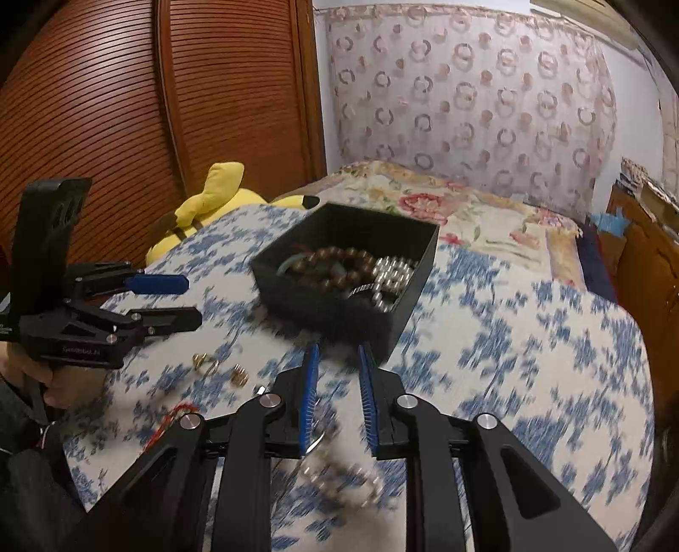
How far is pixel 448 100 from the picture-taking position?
4.674ft

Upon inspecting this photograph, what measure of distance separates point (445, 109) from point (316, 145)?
3.395 feet

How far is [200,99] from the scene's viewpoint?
653 millimetres

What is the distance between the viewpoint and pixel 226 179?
62.0 cm

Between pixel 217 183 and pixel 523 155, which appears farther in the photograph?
pixel 523 155

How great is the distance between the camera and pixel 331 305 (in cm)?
18.2

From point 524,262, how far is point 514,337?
705 mm

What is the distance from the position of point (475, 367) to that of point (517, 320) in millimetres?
74

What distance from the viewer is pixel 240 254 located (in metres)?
0.329

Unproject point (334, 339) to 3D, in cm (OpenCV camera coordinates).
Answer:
(-0.3, 4.3, 21.2)

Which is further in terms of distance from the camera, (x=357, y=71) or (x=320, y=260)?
(x=357, y=71)

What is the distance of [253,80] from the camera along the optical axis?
80.0cm

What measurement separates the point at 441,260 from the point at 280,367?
0.205m

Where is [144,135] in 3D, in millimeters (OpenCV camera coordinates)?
(-631, -493, 570)

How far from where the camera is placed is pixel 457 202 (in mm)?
1058

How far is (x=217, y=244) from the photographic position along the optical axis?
0.356 meters

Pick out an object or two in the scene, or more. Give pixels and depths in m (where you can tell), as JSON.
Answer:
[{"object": "pearl string", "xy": [391, 272]}, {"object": "black box", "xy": [340, 314], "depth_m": 0.184}, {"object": "gold ring", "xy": [206, 363]}, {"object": "blurred silvery bracelet", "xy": [340, 480]}, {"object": "yellow plush toy", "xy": [208, 200], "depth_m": 0.602}, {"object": "brown bead bracelet", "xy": [335, 266]}]

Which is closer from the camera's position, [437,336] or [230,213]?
[437,336]
